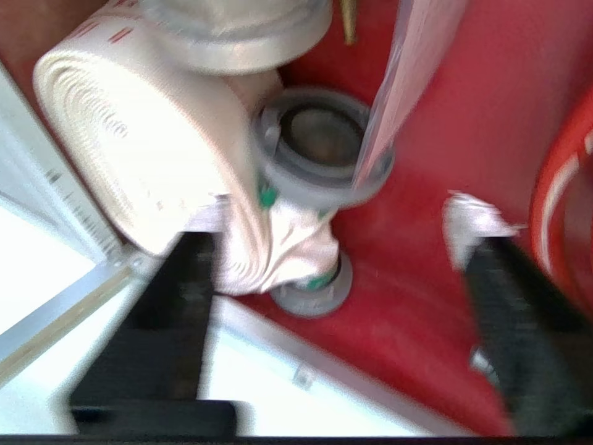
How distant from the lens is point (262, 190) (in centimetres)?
31.1

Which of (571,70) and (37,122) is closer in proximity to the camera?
(571,70)

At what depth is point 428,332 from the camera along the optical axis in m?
0.472

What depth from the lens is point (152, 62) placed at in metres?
0.249

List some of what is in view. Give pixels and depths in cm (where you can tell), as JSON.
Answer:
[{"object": "grey hose coupling", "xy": [312, 142], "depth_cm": 29.6}, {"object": "card", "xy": [399, 80]}]

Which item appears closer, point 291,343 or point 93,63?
point 93,63

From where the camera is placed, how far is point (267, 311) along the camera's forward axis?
47.9cm

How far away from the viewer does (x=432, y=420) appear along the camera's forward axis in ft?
1.280

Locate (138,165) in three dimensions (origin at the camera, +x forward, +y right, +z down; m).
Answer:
(0.320, -0.125, -0.045)

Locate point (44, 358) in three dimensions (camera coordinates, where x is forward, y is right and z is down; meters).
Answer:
(0.382, -0.238, 0.129)

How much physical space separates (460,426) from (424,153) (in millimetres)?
290

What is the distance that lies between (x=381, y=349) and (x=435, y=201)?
0.653 feet

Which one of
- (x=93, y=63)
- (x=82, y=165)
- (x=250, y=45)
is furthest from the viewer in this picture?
(x=82, y=165)

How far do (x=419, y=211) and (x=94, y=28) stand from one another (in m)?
0.298

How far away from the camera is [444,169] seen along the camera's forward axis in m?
0.326

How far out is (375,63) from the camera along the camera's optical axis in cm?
29.2

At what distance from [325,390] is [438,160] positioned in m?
0.238

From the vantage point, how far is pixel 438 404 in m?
0.422
